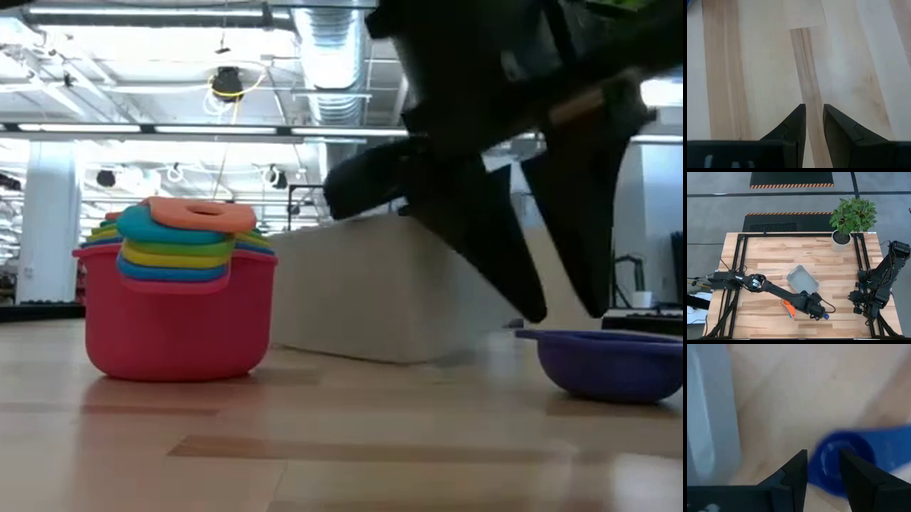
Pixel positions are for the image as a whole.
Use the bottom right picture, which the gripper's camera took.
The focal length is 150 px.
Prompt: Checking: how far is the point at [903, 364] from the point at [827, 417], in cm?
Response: 10.3 centimetres

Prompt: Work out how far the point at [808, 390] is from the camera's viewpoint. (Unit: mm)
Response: 145 millimetres

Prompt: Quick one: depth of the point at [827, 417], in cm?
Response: 14.3 centimetres

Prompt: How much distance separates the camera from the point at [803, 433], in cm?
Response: 14.1 centimetres

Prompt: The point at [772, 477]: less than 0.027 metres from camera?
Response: no

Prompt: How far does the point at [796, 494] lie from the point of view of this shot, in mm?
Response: 63 millimetres

